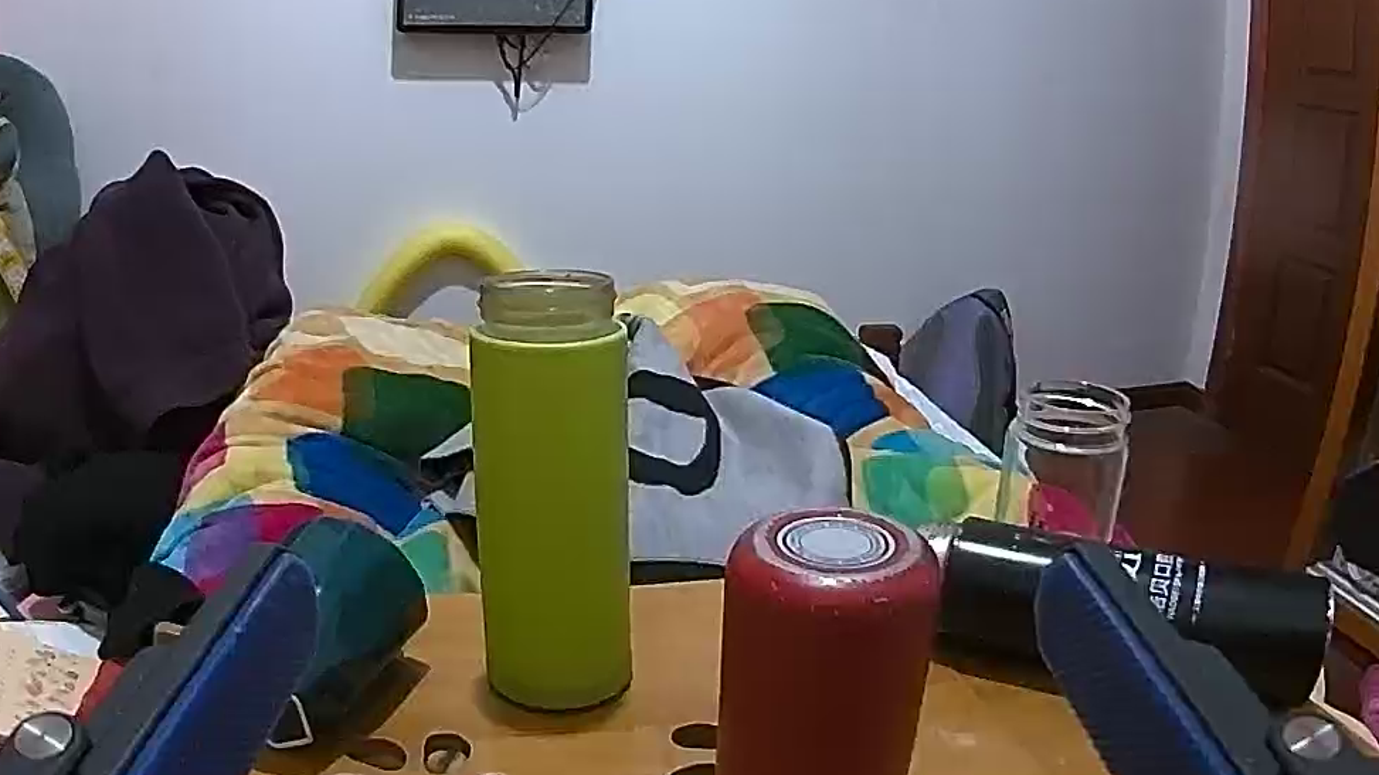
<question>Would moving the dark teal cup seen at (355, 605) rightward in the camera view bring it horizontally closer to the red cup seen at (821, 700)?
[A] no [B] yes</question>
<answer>B</answer>
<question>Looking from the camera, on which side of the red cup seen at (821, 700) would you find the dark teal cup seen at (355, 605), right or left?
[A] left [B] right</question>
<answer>A</answer>
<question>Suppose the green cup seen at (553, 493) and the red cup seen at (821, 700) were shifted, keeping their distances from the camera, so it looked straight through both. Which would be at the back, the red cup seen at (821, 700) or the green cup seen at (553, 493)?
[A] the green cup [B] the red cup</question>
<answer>A</answer>
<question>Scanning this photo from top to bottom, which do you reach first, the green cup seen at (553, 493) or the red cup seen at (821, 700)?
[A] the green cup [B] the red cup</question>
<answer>A</answer>
